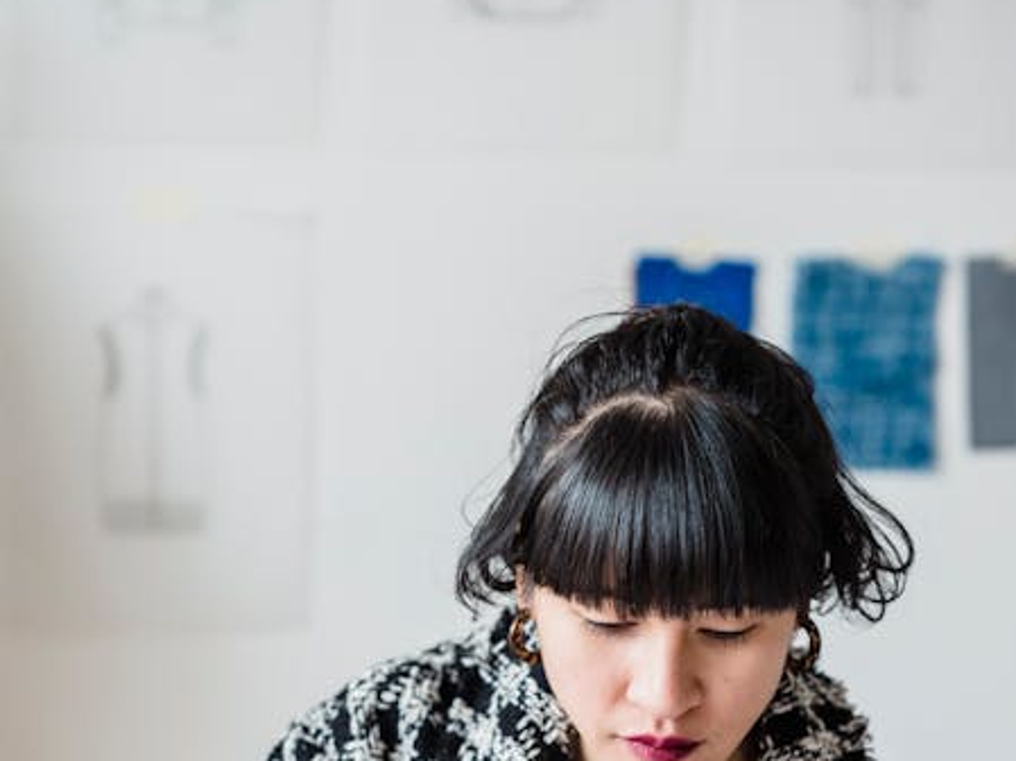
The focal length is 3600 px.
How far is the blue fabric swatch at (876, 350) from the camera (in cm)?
304.9
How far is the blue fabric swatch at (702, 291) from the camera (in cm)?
303.1
